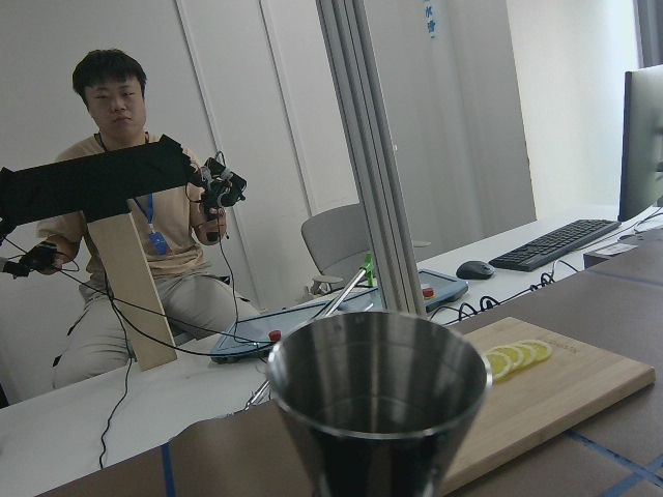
Question: Do you think the point at (1, 84) or the point at (466, 66) is closer to the camera? Answer in a sentence.
Answer: The closer one is the point at (1, 84).

Question: Report the depth value at the point at (32, 76). Give it in metres. Tell me briefly.
Answer: Close to 2.15 metres.

Question: Judging by depth only, is the point at (203, 75) nearer to the viewer than the point at (218, 435)?
Answer: No

Question: How far is the point at (212, 76) from where the picture was taken in metres? Tell me briefly.
Answer: Estimated at 2.45 metres.

Question: the depth at the point at (366, 45) in metres? Tell me briefly.
Answer: 0.68 metres, roughly.

